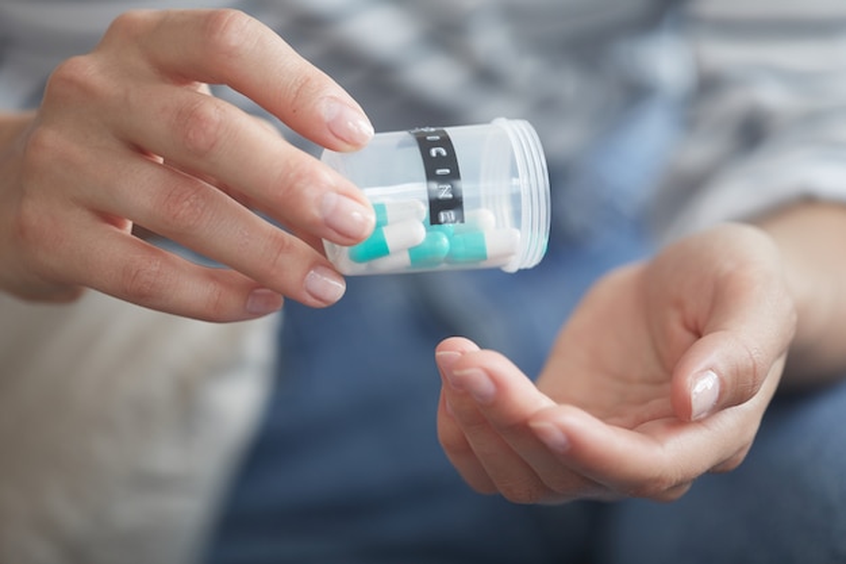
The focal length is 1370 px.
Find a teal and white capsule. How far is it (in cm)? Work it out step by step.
Pixel: (416, 254)
Edges: (372, 269), (449, 244)
Size in the image = sqrt((449 - 372)^2 + (269 - 244)^2) = 81 px
True size: about 2.1 cm
Distance from the camera = focal length * true size / size in the image = 1370 * 2.1 / 81 = 35.5 cm
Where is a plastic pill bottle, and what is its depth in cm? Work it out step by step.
Pixel: (450, 199)
Edges: (326, 242), (548, 185)
Size in the image = sqrt((548 - 326)^2 + (242 - 185)^2) = 229 px
True size: about 6.1 cm
Distance from the camera = focal length * true size / size in the image = 1370 * 6.1 / 229 = 36.5 cm
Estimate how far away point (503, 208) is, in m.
0.374
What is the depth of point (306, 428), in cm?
47.8
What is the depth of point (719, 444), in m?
0.351
